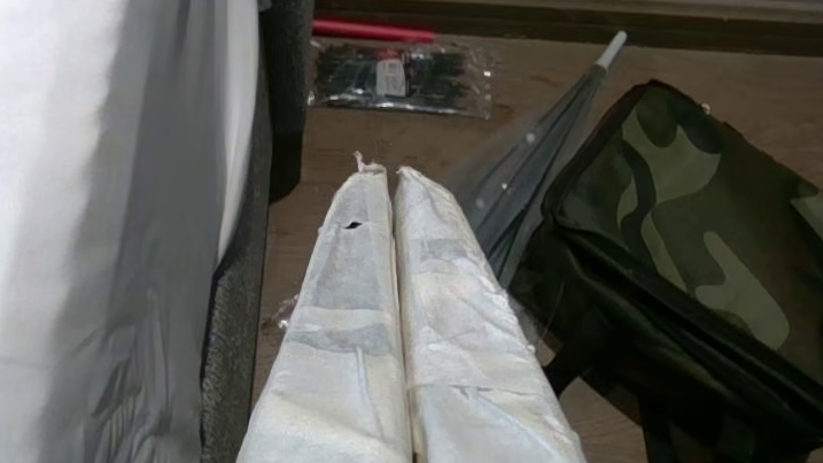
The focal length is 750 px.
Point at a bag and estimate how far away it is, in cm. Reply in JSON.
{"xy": [744, 310], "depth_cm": 61.1}
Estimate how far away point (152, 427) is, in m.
0.293
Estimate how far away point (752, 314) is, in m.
0.609
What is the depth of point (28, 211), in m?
0.214
